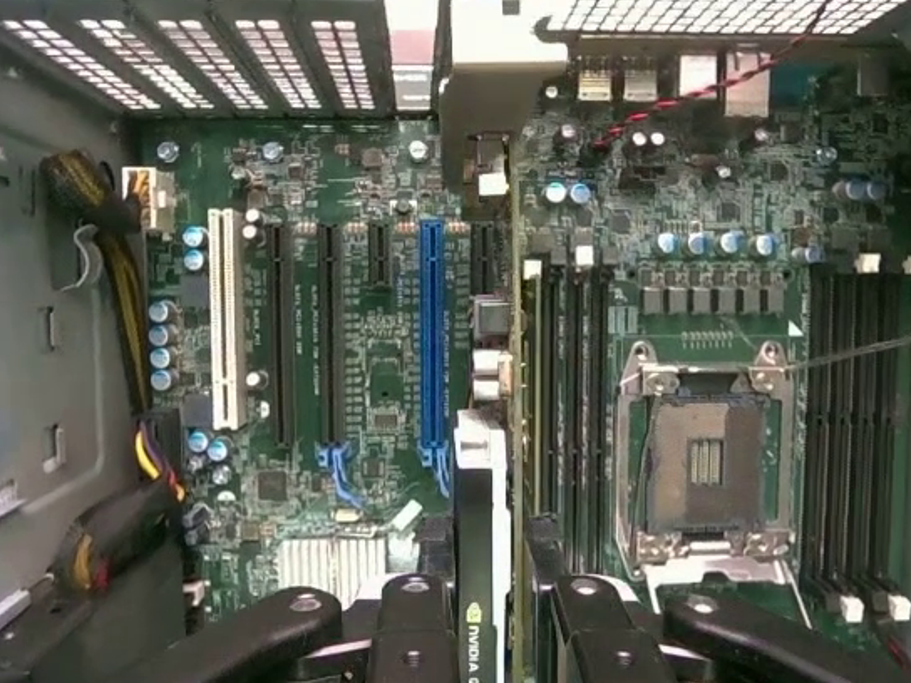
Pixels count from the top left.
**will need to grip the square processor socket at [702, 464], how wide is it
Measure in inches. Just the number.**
3.1

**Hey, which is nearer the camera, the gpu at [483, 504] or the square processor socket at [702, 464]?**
gpu

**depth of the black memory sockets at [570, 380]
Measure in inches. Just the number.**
10.7

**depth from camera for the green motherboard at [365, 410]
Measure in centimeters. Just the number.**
27.3

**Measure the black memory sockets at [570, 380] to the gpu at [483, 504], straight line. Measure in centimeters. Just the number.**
14.3

